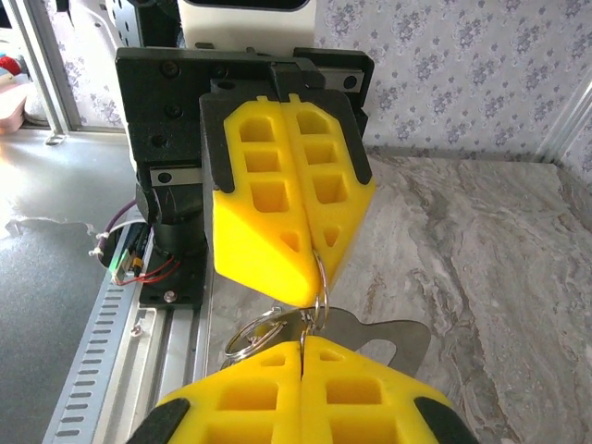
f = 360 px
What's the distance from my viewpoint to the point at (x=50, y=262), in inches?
17.4 in.
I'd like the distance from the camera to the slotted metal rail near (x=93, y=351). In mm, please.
366 mm.
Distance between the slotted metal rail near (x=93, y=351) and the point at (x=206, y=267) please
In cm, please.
15.3 cm.
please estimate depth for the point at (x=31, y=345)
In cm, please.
36.4 cm.
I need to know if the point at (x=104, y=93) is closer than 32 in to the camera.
Yes.
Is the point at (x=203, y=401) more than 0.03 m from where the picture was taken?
Yes.
